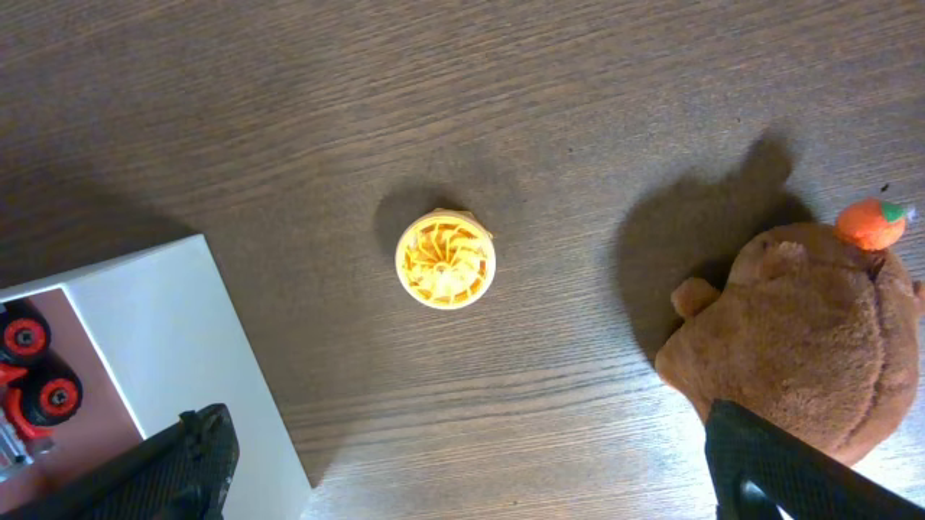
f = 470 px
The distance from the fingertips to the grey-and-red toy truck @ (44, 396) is 32.3 cm.
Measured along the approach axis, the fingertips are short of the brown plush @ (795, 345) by 8.7 cm.
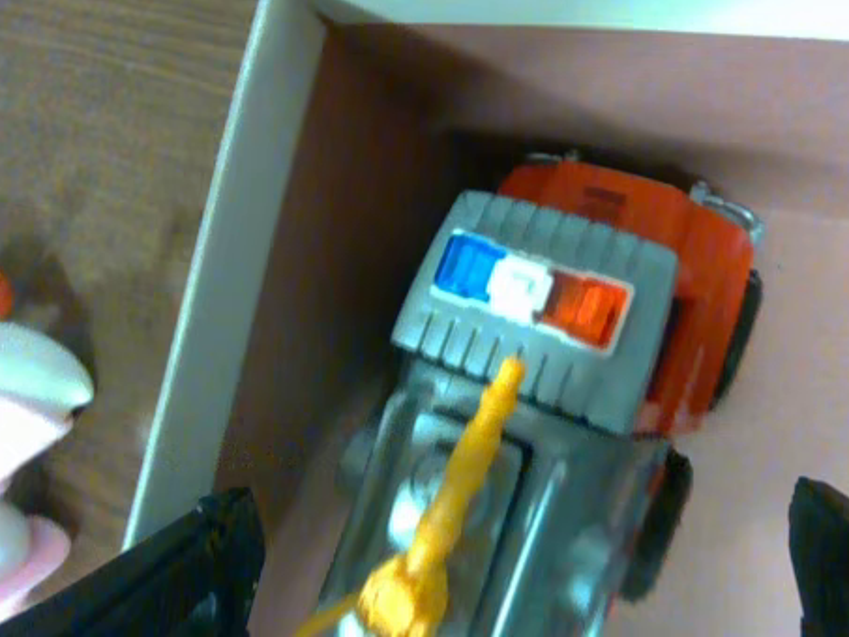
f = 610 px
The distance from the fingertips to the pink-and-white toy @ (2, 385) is 18.4 cm.
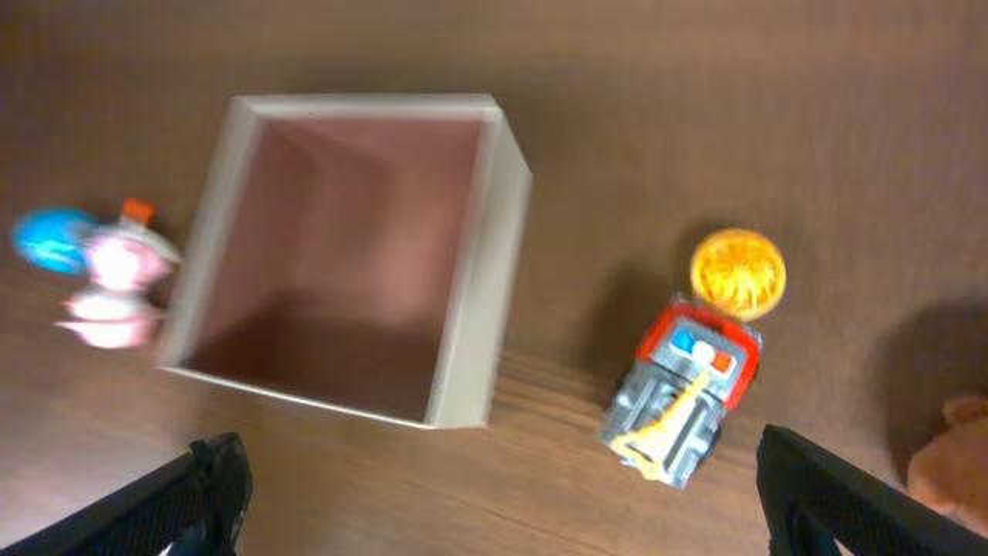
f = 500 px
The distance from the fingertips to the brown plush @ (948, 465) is 28.1 cm.
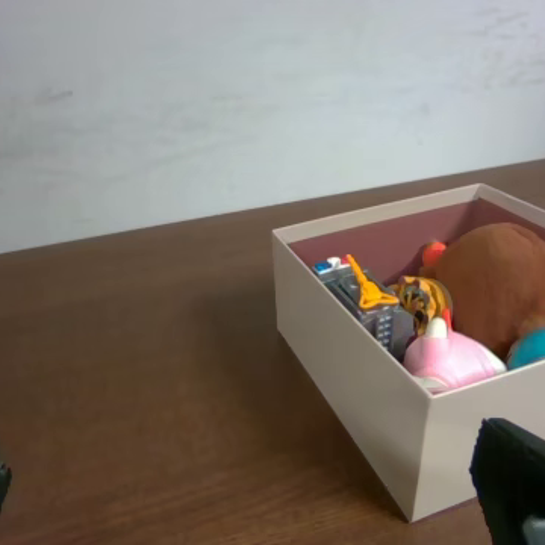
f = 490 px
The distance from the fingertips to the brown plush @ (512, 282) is 28.7 cm.
